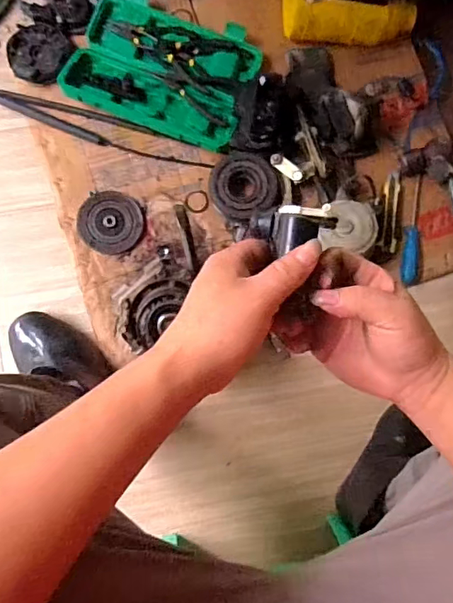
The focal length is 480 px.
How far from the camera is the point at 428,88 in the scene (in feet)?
2.934

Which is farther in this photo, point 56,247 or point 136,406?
point 56,247

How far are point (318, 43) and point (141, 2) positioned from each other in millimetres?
320

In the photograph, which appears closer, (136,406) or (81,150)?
(136,406)

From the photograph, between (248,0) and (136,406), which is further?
(248,0)

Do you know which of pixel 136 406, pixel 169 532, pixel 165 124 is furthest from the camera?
pixel 165 124

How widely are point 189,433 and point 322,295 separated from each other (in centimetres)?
49.8

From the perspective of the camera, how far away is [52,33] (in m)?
0.845

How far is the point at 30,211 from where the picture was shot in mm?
813

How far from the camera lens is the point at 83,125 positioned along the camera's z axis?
828 millimetres

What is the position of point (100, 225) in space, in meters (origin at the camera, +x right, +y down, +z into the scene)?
(-0.210, -0.125, 0.806)

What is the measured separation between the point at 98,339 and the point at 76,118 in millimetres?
381

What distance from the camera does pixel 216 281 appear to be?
0.310 meters

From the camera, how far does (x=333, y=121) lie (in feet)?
2.573

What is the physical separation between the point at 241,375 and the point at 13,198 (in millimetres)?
481

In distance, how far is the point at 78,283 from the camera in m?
0.814

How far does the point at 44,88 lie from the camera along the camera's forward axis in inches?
33.35

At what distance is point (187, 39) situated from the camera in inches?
33.25

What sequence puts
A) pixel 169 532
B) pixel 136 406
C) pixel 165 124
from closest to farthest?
1. pixel 136 406
2. pixel 169 532
3. pixel 165 124

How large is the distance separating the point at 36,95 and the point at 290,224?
695 mm

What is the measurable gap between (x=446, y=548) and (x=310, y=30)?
0.797 meters

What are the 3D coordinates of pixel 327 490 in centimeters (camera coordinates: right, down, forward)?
(17.1, 32.0, 79.5)

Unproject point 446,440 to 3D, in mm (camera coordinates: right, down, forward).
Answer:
(165, 105, 349)
